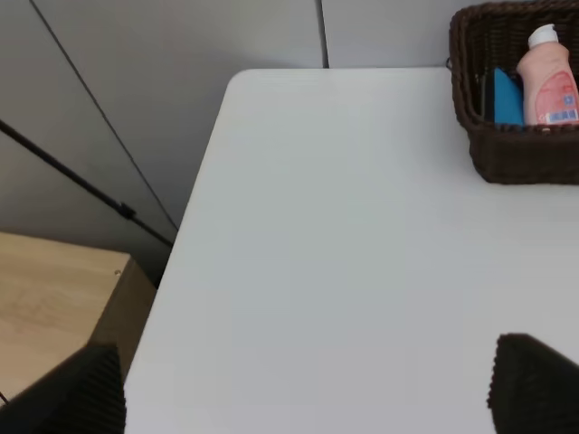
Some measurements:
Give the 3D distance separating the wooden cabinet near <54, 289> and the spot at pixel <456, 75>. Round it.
The 3D distance between the wooden cabinet near <54, 289> and the spot at pixel <456, 75> comes to 72 cm.
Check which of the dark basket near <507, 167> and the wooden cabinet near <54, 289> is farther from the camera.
Of the dark basket near <507, 167> and the wooden cabinet near <54, 289>, the camera is farther from the wooden cabinet.
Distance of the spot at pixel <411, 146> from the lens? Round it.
The z-distance from the camera to the spot at pixel <411, 146> is 60 cm.
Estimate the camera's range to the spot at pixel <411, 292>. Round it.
From the lens, the spot at pixel <411, 292> is about 50 cm away.
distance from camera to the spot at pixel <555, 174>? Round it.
In this image, the depth of the spot at pixel <555, 174> is roughly 52 cm.
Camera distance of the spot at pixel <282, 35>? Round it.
From the viewpoint of this photo, the spot at pixel <282, 35> is 65 cm away.
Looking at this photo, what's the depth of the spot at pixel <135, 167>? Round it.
Measured from the camera, the spot at pixel <135, 167> is 91 cm away.
